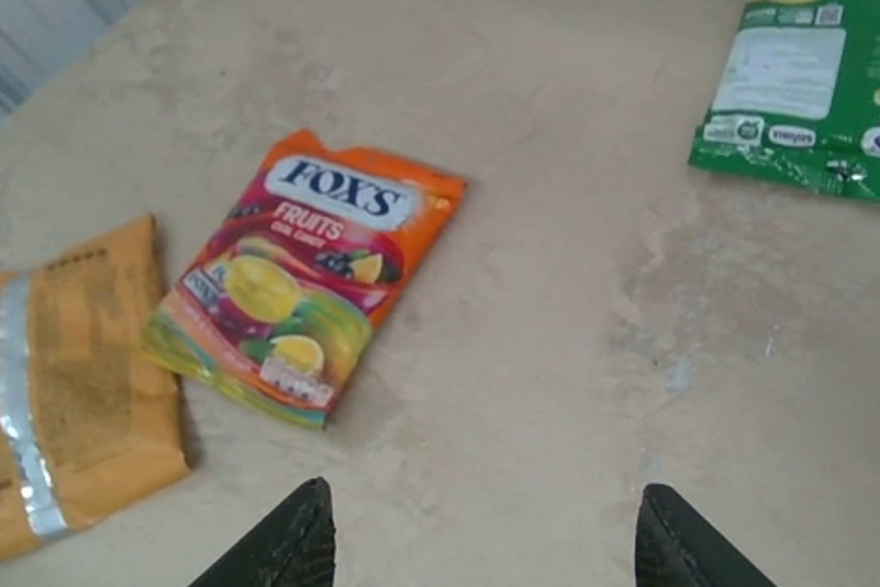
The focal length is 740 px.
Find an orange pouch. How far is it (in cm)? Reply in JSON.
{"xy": [275, 309], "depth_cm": 38.5}
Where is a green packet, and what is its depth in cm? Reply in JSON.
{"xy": [856, 79], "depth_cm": 36.8}
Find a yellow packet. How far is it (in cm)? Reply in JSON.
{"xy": [47, 421], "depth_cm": 38.4}
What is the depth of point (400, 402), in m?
0.374
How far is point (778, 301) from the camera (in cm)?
35.2
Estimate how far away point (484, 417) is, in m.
0.359
